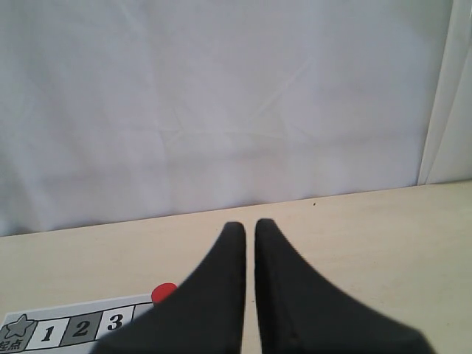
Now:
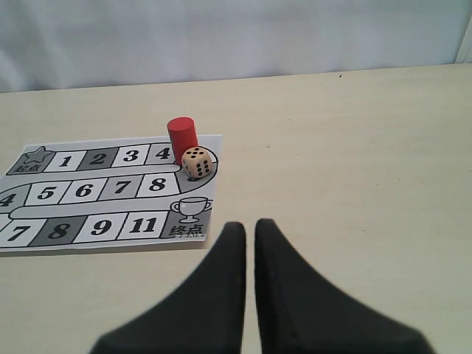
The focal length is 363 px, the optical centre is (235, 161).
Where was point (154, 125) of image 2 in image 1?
[139, 274]
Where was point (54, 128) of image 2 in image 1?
[36, 287]
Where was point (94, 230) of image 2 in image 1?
out of view
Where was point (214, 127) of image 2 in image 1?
hidden
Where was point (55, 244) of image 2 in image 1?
out of view
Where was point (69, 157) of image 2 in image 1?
[52, 327]
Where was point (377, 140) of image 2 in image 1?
[358, 288]
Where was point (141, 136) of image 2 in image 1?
[125, 294]
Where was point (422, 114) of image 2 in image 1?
[396, 251]
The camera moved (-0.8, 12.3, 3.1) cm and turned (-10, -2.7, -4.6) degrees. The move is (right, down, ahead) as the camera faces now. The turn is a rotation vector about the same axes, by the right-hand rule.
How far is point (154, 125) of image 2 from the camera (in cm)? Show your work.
In image 1: (139, 274)
Lens distortion: small
With the camera's turn undone = (139, 274) rotated by (10, 2.7, 4.6) degrees = (154, 200)
Parallax in y = 200 − 125 = 75 px
Pixels from centre = 200 − 161 = 39 px
Depth = (focal length × move down − pixels from centre × move ahead) / parallax = (363 × 12.3 − 39 × 3.1) / 75 = (4464.9 − 120.9) / 75 = 4344 / 75 = 57.9 cm
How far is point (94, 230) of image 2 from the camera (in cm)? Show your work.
In image 1: out of view, so can't triangulate
Depth ≈ 39.2 cm
